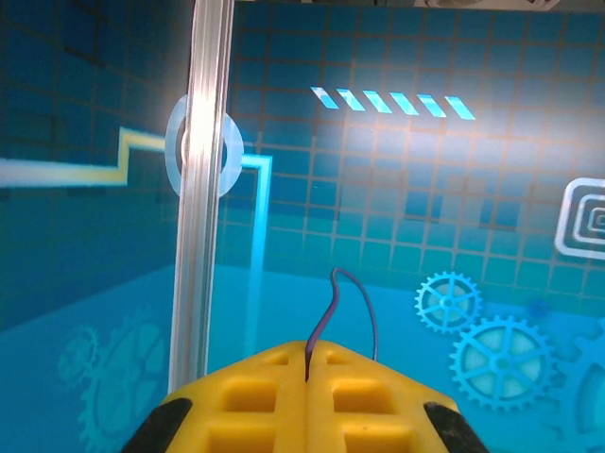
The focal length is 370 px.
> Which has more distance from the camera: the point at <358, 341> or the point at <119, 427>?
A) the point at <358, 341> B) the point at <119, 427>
A
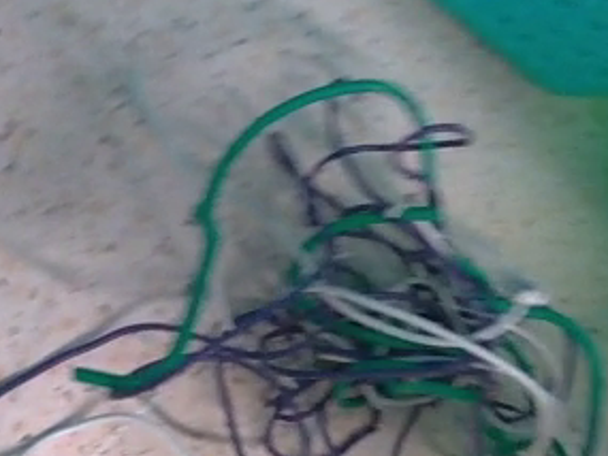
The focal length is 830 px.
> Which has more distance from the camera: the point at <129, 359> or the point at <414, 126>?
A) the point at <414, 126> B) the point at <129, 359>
A
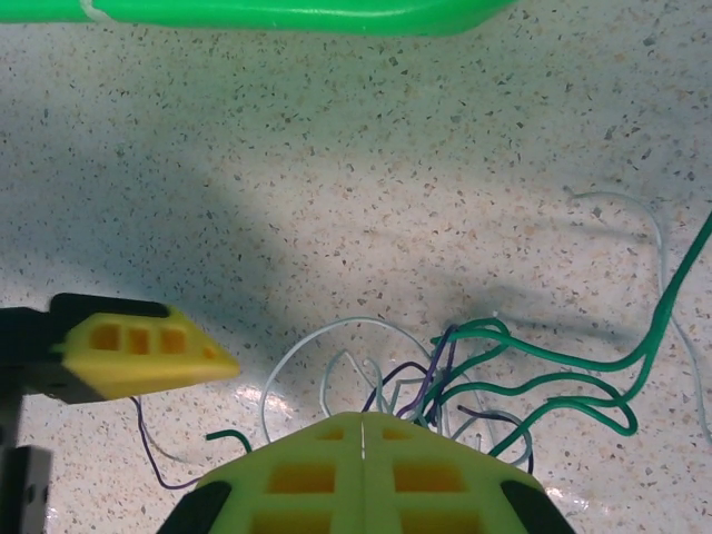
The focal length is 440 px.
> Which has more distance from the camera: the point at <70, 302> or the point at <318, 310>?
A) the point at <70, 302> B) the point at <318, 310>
B
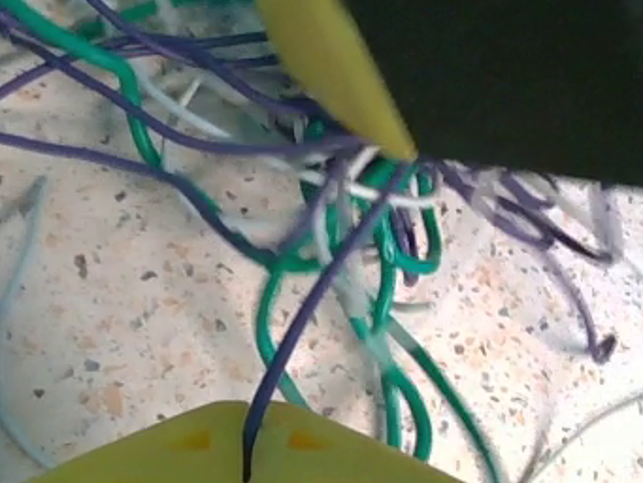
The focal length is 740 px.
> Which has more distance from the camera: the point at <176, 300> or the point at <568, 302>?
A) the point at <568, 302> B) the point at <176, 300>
A
